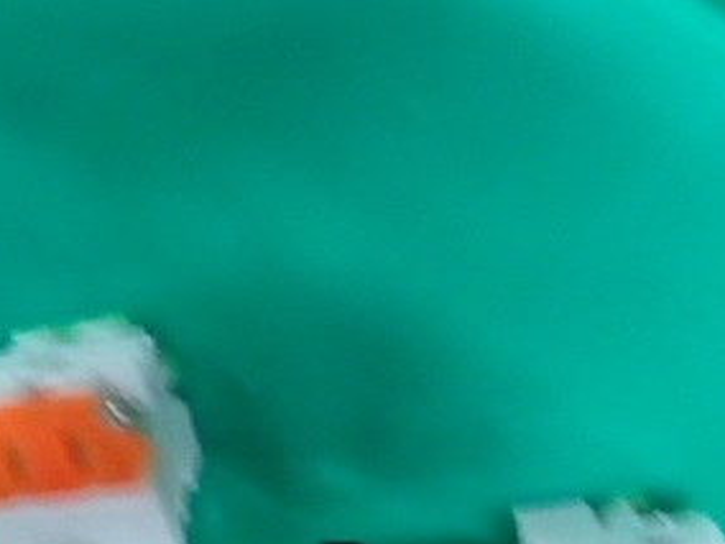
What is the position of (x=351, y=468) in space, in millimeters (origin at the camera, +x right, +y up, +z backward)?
(-3, -38, -199)

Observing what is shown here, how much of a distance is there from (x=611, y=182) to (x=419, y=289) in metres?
0.037

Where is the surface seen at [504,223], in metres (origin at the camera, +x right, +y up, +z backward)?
(0.024, 0.009, -0.179)

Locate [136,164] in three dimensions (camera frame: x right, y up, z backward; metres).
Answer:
(-0.040, 0.019, -0.173)

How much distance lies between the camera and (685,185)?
0.177 meters

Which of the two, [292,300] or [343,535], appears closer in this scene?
[292,300]

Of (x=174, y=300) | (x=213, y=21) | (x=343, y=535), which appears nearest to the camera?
(x=213, y=21)

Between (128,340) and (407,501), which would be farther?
(407,501)

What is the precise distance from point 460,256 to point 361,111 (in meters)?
0.032

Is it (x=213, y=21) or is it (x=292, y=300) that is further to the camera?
(x=292, y=300)

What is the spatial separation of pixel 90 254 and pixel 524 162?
0.079 meters

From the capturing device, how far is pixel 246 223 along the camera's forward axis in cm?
17.8

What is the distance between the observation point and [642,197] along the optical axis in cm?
17.8

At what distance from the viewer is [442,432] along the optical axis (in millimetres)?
196

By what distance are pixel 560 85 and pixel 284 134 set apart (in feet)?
0.152

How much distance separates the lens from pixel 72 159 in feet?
0.565

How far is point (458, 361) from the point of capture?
0.624 feet

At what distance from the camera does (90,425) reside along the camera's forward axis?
0.163 m

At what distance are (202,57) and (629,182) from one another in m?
0.075

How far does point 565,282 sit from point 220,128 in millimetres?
67

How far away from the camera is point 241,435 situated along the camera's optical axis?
196 mm

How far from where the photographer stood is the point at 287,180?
17.5 cm

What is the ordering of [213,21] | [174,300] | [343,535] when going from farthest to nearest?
[343,535] → [174,300] → [213,21]
